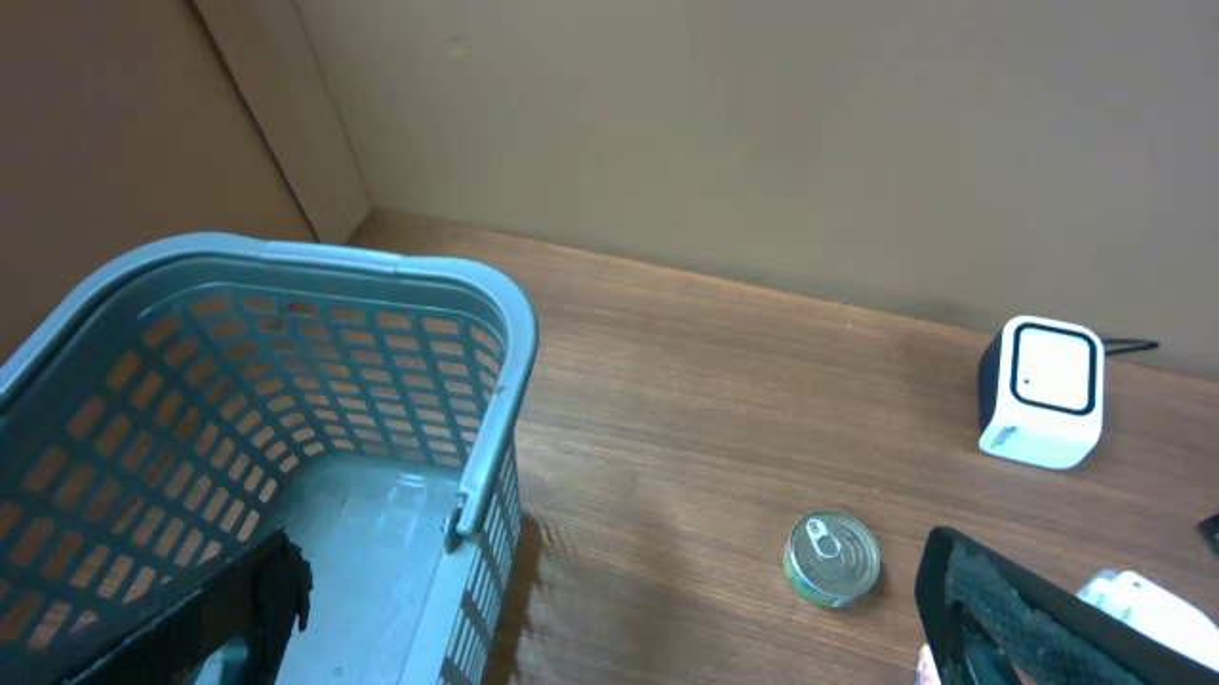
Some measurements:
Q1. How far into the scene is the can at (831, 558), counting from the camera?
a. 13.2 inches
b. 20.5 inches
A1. b. 20.5 inches

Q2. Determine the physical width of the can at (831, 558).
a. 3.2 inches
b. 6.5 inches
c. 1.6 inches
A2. a. 3.2 inches

